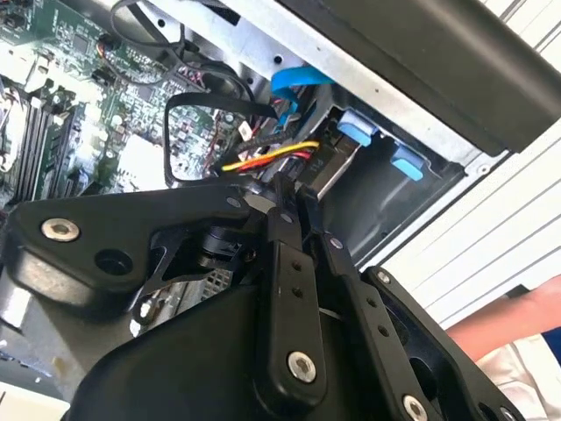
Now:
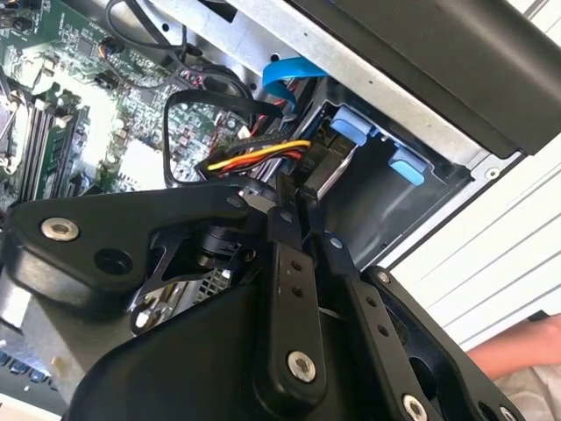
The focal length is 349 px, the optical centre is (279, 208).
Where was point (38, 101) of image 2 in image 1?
[34, 99]
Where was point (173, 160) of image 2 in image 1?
[172, 155]
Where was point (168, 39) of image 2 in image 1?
[166, 37]
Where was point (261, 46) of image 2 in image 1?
[266, 49]
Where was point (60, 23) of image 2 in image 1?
[54, 19]
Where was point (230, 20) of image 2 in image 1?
[234, 24]
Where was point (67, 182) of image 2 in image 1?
[65, 178]
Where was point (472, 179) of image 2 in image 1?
[466, 174]
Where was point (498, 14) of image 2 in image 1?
[490, 30]
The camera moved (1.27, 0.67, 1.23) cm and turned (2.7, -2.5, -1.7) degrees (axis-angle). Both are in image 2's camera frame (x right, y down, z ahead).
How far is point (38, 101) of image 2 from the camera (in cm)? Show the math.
Same point in image 1: (34, 99)
Lens distortion: small
Corrected for the turn = (34, 99) rotated by (-2.7, 2.5, 1.7) degrees = (62, 113)
Disparity in x = 62 - 38 = 24 px
Pixels from centre = 62 - 279 = -217 px
Depth = (focal length * move right - pixels from centre * move ahead) / disparity = (349 * 1.27 - (-217) * 1.23) / 24 = (443.23 - (-266.91)) / 24 = 710.14 / 24 = 29.6 cm
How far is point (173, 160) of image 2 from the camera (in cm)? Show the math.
Same point in image 1: (172, 155)
Lens distortion: small
Corrected for the turn = (172, 155) rotated by (-2.7, 2.5, 1.7) degrees = (190, 169)
Disparity in x = 190 - 173 = 17 px
Pixels from centre = 190 - 279 = -89 px
Depth = (focal length * move right - pixels from centre * move ahead) / disparity = (349 * 1.27 - (-89) * 1.23) / 17 = (443.23 - (-109.47)) / 17 = 552.7 / 17 = 32.5 cm
